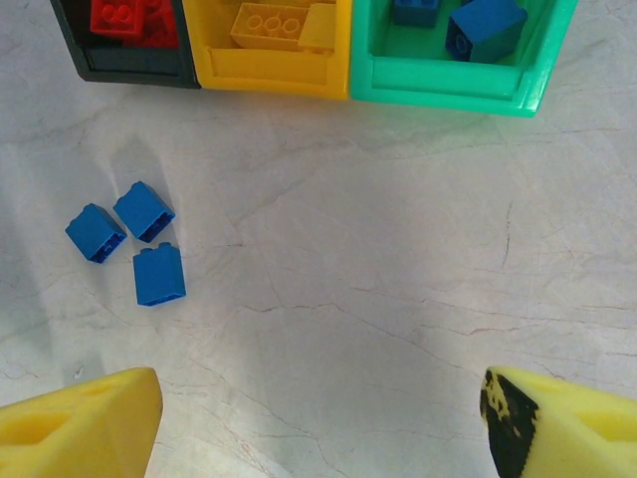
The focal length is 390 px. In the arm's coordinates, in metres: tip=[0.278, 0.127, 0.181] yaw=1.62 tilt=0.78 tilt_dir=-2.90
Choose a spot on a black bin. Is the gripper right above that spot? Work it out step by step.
Black bin: pixel (119, 69)
Going straight down, the gripper lands at: (370, 370)
Offset right in the image ≈ -0.192 m
Offset up in the image ≈ 0.242 m
Image right, in the arm's axes = (cos(yaw), sin(yaw)) = (cos(1.62), sin(1.62)) = (-0.049, 0.999)
Image up, in the arm's axes = (-sin(yaw), cos(yaw)) = (-0.999, -0.049)
Move = offset right · image right + offset up · image up = -0.192 · (-0.049, 0.999) + 0.242 · (-0.999, -0.049) = (-0.232, -0.204) m
New position = tip + move = (0.278, 0.127) + (-0.232, -0.204) = (0.046, -0.077) m
Length of the move = √((-0.232)² + (-0.204)²) = 0.309 m
Lined up (within 0.02 m)? 0.309 ≥ 0.02, so no
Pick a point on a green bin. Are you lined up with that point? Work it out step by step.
Green bin: pixel (448, 92)
Going straight down, the gripper lands at: (370, 370)
Offset right in the image ≈ 0.062 m
Offset up in the image ≈ 0.170 m
Image right, in the arm's axes = (cos(yaw), sin(yaw)) = (cos(1.62), sin(1.62)) = (-0.049, 0.999)
Image up, in the arm's axes = (-sin(yaw), cos(yaw)) = (-0.999, -0.049)
Move = offset right · image right + offset up · image up = 0.062 · (-0.049, 0.999) + 0.170 · (-0.999, -0.049) = (-0.173, 0.054) m
New position = tip + move = (0.278, 0.127) + (-0.173, 0.054) = (0.105, 0.181) m
Length of the move = √((-0.173)² + 0.054²) = 0.181 m
Lined up (within 0.02 m)? 0.181 ≥ 0.02, so no
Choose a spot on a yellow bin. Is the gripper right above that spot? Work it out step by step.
Yellow bin: pixel (268, 75)
Going straight down, the gripper lands at: (370, 370)
Offset right in the image ≈ -0.059 m
Offset up in the image ≈ 0.204 m
Image right, in the arm's axes = (cos(yaw), sin(yaw)) = (cos(1.62), sin(1.62)) = (-0.049, 0.999)
Image up, in the arm's axes = (-sin(yaw), cos(yaw)) = (-0.999, -0.049)
Move = offset right · image right + offset up · image up = -0.059 · (-0.049, 0.999) + 0.204 · (-0.999, -0.049) = (-0.201, -0.069) m
New position = tip + move = (0.278, 0.127) + (-0.201, -0.069) = (0.077, 0.058) m
Length of the move = √((-0.201)² + (-0.069)²) = 0.213 m
Lined up (within 0.02 m)? 0.213 ≥ 0.02, so no
